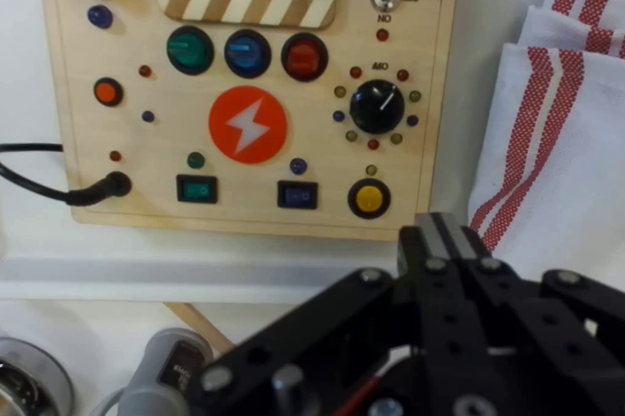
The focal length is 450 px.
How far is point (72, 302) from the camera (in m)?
0.30
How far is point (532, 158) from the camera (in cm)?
22.7
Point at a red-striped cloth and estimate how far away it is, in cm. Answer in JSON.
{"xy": [600, 139], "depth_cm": 20.2}
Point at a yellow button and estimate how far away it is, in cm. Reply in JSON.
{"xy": [370, 194], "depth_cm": 23.8}
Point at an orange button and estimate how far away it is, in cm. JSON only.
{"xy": [246, 114], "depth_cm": 22.7}
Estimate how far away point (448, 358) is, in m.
0.09
